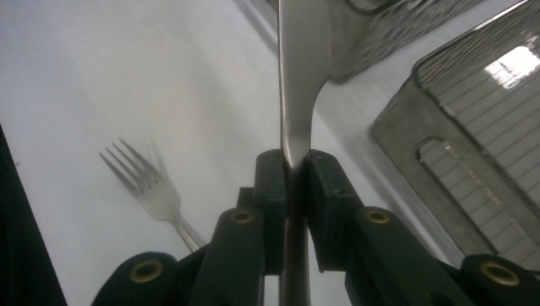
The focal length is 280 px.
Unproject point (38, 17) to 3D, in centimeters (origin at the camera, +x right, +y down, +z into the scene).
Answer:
(-20.8, -12.2, 24.8)

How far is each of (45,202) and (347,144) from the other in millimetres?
226

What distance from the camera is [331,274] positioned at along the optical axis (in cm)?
18.4

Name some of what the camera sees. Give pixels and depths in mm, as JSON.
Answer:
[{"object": "knife", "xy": [299, 77], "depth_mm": 89}]

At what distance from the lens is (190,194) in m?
0.201

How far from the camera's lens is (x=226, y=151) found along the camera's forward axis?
211 millimetres

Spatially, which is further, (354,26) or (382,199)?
(382,199)

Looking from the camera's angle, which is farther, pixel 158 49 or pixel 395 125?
pixel 158 49

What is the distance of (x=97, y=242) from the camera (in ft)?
0.626

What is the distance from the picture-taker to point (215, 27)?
0.244 metres

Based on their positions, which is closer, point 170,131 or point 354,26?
point 354,26

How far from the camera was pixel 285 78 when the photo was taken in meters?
0.090

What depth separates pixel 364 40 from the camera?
0.577 ft

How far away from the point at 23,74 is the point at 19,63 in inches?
0.50

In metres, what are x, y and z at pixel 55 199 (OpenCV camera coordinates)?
(-0.156, 0.034, 0.199)

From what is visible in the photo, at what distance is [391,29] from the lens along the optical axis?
0.611 feet

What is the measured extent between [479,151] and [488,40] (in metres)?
0.107

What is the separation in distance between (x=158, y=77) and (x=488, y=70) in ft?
0.901
